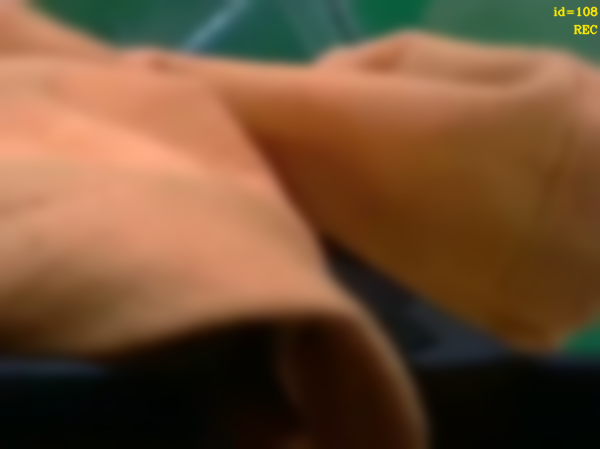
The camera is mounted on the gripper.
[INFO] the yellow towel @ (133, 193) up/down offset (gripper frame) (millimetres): 32 up
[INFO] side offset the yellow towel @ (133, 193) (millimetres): 23 left
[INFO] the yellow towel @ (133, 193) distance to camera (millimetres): 61
